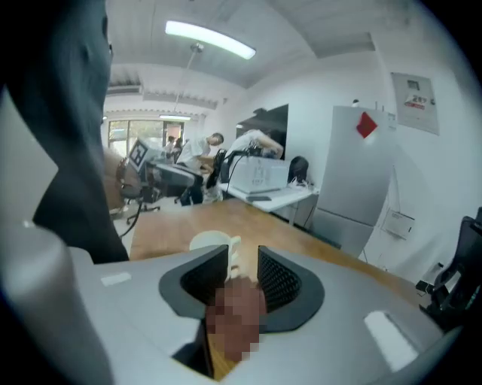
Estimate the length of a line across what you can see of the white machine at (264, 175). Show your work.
True size ≈ 50.7 cm
Edges: (229, 173), (287, 177)
Apparent size = sqrt((287 - 229)^2 + (177 - 173)^2) = 58 px
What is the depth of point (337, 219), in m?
0.752
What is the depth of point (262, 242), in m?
0.378
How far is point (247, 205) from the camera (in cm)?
69.1
